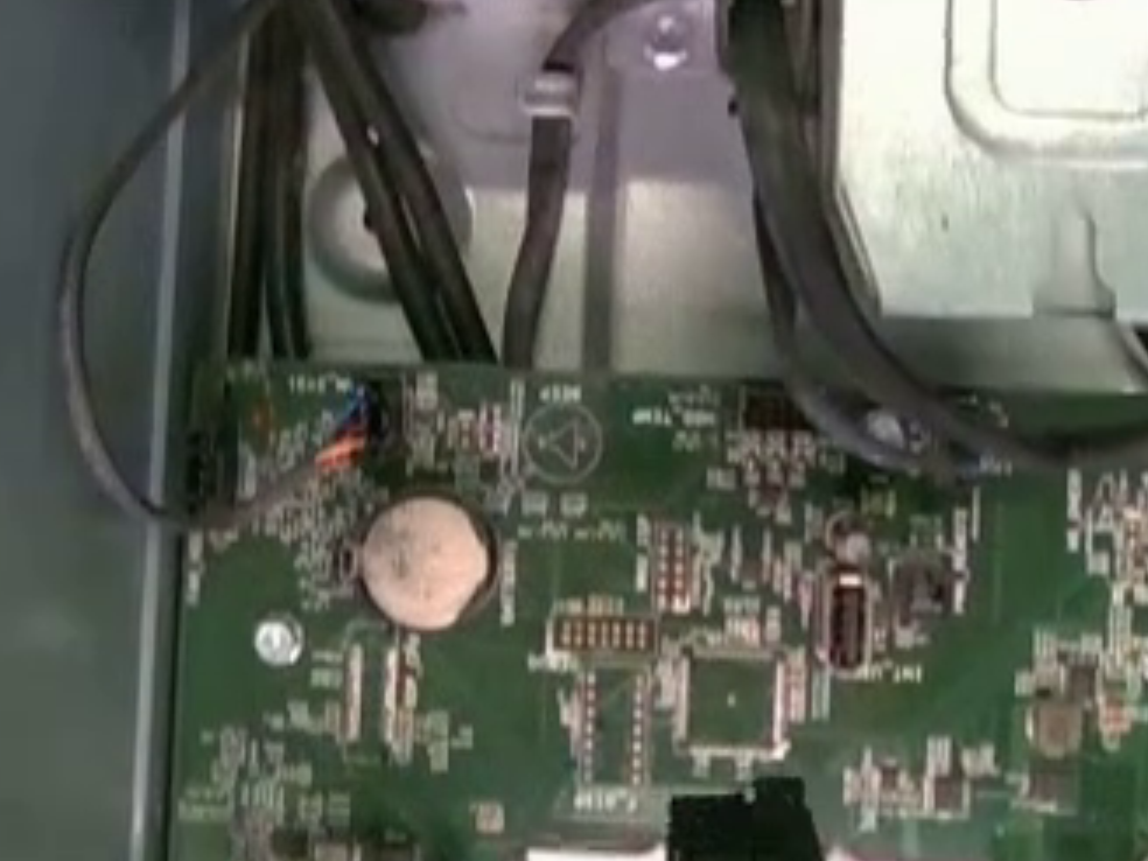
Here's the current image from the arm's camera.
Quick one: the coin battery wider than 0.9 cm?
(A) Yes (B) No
A
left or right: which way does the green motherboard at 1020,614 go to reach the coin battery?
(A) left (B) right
A
